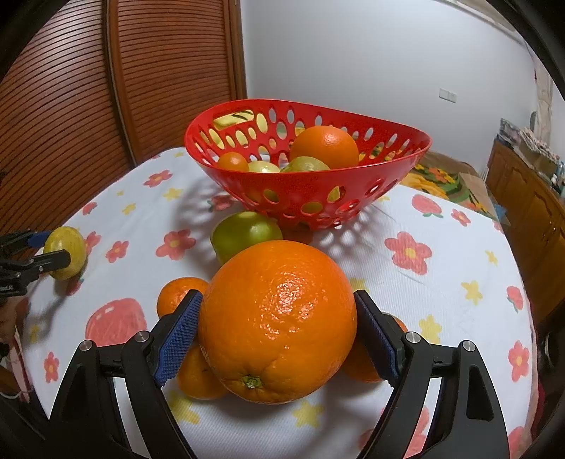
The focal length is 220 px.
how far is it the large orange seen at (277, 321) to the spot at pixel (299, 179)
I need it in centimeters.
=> 7.6 centimeters
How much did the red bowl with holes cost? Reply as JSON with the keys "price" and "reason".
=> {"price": null, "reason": "The photo doesn't show what the bowl cost, so I can't tell."}
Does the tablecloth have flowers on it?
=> Yes, it does.
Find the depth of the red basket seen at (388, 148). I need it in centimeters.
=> 21.7 centimeters
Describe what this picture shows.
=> A black gripper is at a large orange on a white flowered tablecloth, with other fruit around it, a red bowl of fruit with holes behind it, and another gripper holding a yellowish fruit at the left.
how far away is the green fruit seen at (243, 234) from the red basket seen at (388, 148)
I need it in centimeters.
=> 19.6 centimeters
